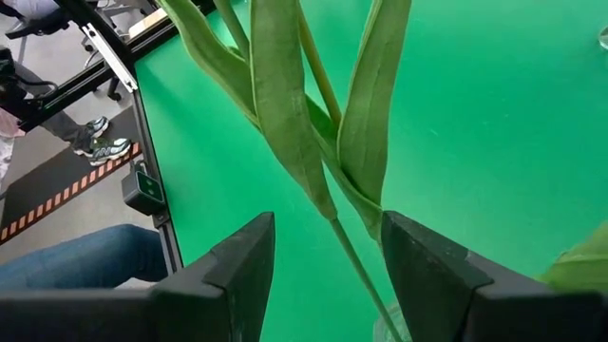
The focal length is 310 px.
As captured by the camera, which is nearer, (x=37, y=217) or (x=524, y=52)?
(x=524, y=52)

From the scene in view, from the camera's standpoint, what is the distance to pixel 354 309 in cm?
29.5

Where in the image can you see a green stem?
(354, 257)

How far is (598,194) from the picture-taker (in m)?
0.270

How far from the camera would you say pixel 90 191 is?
2.147 metres

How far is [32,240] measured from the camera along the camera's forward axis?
209.9 centimetres

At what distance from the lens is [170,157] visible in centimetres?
51.9

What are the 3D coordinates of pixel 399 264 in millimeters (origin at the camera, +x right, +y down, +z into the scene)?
(30, 29, 97)

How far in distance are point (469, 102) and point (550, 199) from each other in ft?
0.443

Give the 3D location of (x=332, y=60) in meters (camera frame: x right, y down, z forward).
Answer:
(0.048, -0.174, 0.483)

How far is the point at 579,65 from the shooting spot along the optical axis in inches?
13.12

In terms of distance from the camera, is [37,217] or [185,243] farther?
[37,217]

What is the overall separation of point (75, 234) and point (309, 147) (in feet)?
7.896

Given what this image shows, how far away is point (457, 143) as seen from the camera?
0.338 metres

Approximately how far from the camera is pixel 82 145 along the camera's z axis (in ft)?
7.731

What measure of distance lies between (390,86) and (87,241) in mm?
981

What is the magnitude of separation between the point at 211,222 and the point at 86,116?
2959mm

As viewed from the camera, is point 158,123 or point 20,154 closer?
point 158,123
